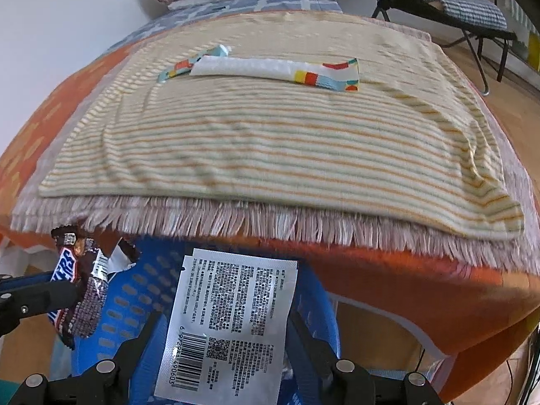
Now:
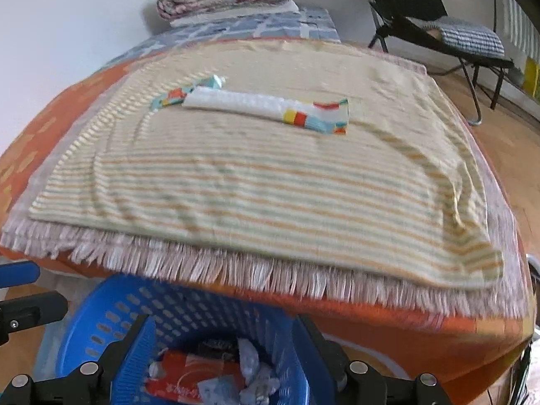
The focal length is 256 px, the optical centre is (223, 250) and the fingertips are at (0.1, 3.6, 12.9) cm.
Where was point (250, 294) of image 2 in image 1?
[275, 244]
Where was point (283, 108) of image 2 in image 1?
[293, 70]
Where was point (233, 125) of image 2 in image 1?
[244, 88]
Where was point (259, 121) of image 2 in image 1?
[270, 82]
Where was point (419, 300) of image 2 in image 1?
[446, 248]
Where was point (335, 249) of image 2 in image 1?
[360, 197]
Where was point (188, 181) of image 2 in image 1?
[203, 140]
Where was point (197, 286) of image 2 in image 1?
[218, 241]
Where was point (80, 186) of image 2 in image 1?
[91, 158]
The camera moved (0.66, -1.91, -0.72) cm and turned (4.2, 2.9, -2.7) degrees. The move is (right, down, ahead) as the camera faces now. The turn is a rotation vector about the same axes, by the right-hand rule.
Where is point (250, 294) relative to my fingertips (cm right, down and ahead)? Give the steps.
Same point in image 1: (275, 244)
Lens distortion: small
Without the rotation = (275, 244) rotated by (-4.2, -2.9, 2.7) degrees = (261, 265)
Shift in y = 265 - 294 = -29 px
Pixels from centre = 265 - 250 = 15 px
Depth = (focal length * move down - pixels from centre * move ahead) / shift = (256 * (-1.91) - 15 * (-0.72)) / (-29) = (-488.96 - (-10.8)) / (-29) = -478.16 / (-29) = 16.5 cm
Right of the camera = (x - centre x) * depth / focal length = (250 - 223) * 16.5 / 256 = 1.7 cm
Down from the camera = (y - centre y) * depth / focal length = (294 - 250) * 16.5 / 256 = 2.8 cm
Offset = (right, down, depth) - fingertips = (1.7, 2.8, 16.5) - (0.1, 3.6, 12.9) = (1.6, -0.8, 3.6) cm
Between the fingers? no
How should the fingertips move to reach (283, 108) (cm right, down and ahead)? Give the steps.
Same point in image 1: (293, 70)
Lens distortion: too large to triangulate
Depth: about 22.8 cm
Right of the camera: about 6.1 cm
Down from the camera: about -14.5 cm
Offset = (right, down, depth) - fingertips = (6.1, -14.5, 22.8) - (0.1, 3.6, 12.9) = (6.0, -18.1, 9.9) cm
Between the fingers? no
